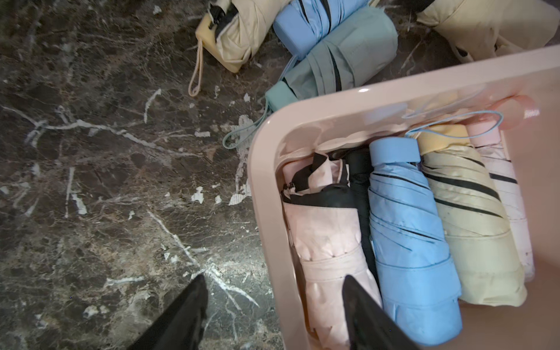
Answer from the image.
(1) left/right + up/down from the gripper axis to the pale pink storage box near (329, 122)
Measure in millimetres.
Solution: 30 mm to the right, 64 mm up.
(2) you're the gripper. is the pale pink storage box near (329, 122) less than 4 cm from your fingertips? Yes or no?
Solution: No.
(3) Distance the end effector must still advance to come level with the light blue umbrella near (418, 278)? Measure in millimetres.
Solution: 44 mm.
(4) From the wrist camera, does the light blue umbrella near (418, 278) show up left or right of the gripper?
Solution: Right.
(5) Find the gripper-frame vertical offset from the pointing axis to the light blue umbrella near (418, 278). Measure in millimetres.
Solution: 56 mm down.
